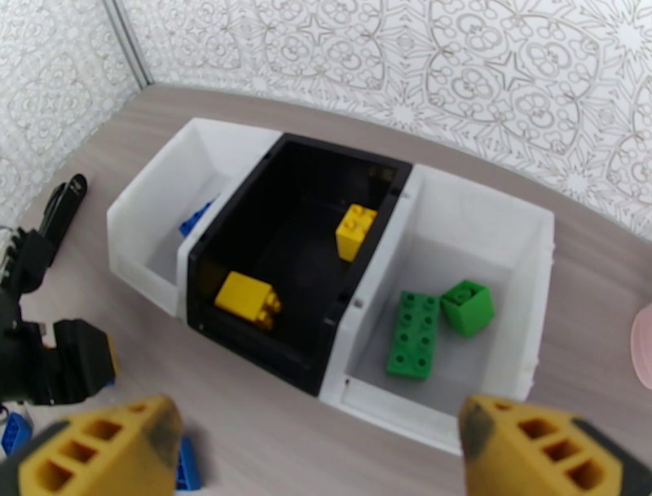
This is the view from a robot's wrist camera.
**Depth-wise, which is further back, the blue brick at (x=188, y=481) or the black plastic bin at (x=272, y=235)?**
black plastic bin

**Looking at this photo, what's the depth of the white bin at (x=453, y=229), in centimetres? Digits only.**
27.3

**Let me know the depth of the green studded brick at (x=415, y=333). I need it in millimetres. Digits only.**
237

